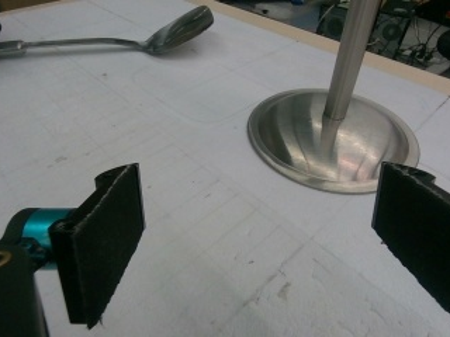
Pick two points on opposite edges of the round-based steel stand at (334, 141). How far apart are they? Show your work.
Real size ~ 14.2 cm
Edges: (248, 125), (418, 158)
Apparent size = sqrt((418 - 248)**2 + (158 - 125)**2) = 173 px
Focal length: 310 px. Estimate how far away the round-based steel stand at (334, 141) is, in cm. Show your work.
Depth = focal length * real size / apparent size = 310 * 14.2 / 173 = 25.4 cm
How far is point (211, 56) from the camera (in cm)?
39.1
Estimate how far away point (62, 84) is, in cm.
33.8
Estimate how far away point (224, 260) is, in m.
0.184
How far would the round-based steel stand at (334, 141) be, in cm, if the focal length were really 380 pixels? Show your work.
Depth = focal length * real size / apparent size = 380 * 14.2 / 173 = 31.2 cm
